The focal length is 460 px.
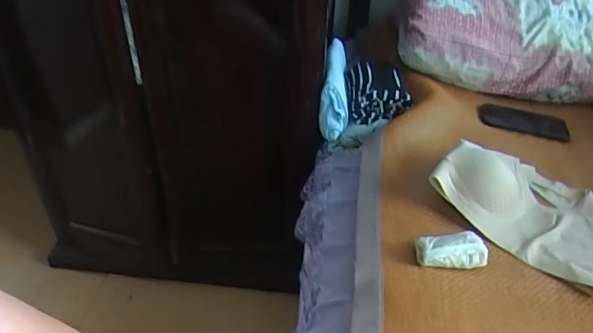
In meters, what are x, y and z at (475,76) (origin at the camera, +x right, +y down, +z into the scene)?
(0.403, -0.202, 1.036)

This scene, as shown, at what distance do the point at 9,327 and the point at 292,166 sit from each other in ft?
2.844

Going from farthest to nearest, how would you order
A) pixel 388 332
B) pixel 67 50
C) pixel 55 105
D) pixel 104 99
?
pixel 55 105, pixel 104 99, pixel 67 50, pixel 388 332

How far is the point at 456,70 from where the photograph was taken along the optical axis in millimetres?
1023

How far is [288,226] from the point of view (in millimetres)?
1167

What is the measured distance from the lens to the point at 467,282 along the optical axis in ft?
2.099

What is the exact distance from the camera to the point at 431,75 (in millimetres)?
1072

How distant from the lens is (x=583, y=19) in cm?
107.2

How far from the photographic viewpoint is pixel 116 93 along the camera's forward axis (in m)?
0.888

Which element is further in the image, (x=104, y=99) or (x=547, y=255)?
(x=104, y=99)

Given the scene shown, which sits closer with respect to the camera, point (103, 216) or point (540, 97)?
point (540, 97)

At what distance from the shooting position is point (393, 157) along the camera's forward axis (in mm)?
849

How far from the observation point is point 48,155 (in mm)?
1128

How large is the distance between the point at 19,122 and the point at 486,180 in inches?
39.56

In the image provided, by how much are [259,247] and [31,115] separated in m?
0.612

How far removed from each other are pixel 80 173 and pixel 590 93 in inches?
47.37

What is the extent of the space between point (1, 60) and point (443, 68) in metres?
0.923

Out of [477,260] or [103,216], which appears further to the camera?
[103,216]

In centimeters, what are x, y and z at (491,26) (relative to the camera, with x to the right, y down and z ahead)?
(43.3, -31.1, 102.0)

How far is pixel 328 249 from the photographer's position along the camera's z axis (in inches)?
29.52

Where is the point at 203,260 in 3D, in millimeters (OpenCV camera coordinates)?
(-247, 248, 1234)

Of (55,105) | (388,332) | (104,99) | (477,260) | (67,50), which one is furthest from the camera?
(55,105)

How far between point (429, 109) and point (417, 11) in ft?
0.834
